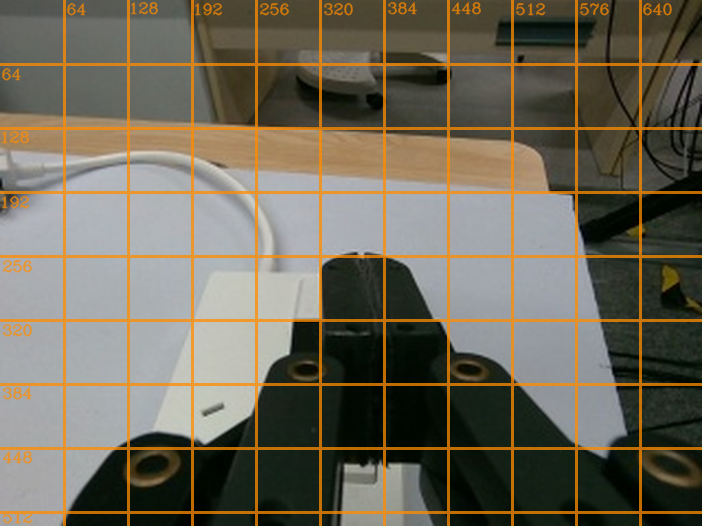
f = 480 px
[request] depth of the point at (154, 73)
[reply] 1.4 m
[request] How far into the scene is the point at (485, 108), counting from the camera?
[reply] 1.7 m
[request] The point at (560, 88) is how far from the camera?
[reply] 1.8 m
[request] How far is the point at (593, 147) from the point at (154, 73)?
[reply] 1.3 m
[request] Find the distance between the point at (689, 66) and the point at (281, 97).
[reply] 1.2 m
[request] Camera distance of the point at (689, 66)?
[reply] 1.2 m
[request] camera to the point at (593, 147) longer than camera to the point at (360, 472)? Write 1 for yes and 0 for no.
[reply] 1
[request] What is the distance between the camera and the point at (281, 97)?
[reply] 1.8 m
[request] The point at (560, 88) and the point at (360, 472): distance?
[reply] 1.9 m
